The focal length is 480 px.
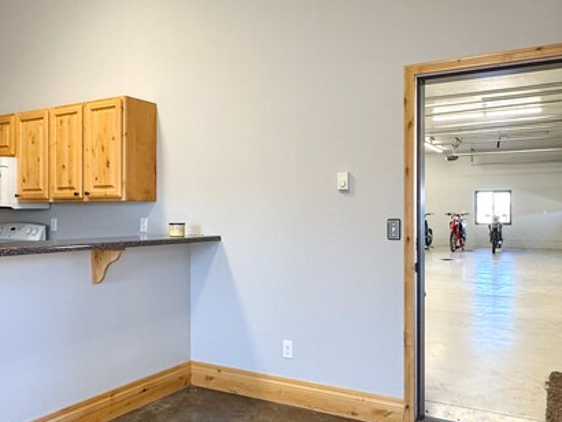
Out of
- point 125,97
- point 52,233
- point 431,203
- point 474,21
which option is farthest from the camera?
point 431,203

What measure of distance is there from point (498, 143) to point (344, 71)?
33.4 feet

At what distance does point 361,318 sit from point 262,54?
1867 mm

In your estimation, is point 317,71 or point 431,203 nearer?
point 317,71

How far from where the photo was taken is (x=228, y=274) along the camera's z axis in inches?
135

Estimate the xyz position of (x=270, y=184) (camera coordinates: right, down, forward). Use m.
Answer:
(-0.06, -0.17, 3.27)

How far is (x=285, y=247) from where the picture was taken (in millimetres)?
3190

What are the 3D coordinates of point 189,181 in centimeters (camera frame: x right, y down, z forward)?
(-67, -21, 365)

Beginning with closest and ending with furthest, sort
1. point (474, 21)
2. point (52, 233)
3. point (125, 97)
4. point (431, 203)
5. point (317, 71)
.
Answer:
point (474, 21), point (317, 71), point (125, 97), point (52, 233), point (431, 203)

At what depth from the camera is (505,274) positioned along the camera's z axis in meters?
9.15

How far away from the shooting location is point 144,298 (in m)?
3.24

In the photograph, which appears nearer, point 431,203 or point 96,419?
point 96,419

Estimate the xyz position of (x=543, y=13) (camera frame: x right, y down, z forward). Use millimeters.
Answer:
(1345, -1006, 2462)

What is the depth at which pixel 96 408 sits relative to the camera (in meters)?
2.86

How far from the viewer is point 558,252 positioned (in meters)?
13.4

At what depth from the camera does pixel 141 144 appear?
3.74 meters

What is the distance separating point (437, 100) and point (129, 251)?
567cm

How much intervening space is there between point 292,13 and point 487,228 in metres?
13.9

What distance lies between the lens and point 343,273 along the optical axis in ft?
9.72

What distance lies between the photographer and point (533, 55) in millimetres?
2459

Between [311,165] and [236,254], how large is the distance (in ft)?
2.76

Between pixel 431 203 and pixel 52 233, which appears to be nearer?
pixel 52 233

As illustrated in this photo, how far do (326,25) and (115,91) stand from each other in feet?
6.19
